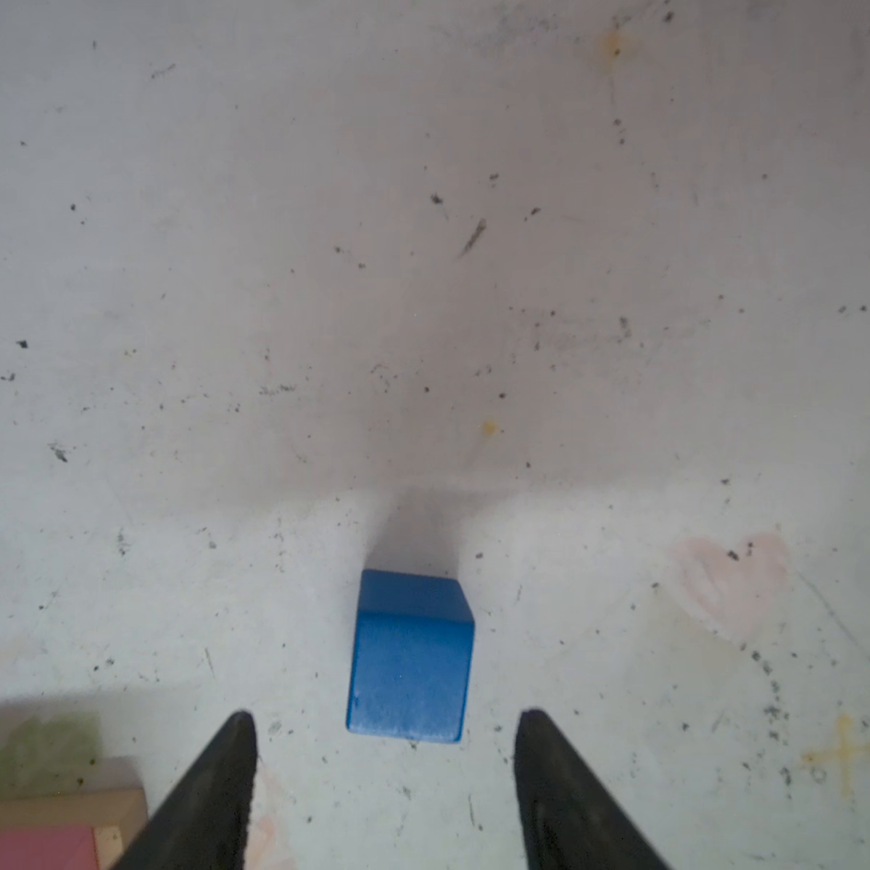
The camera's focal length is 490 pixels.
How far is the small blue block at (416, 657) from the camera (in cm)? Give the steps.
Real span ≈ 2.9 cm
Opposite edges: (353, 650), (469, 663)
Apparent span = √((469 - 353)² + (663 - 650)²) = 117 px
Distance from the camera = focal length × real span / apparent span = 490 × 2.9 / 117 = 12.1 cm
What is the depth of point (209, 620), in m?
0.15
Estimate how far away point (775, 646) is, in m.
0.15
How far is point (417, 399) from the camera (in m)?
0.14
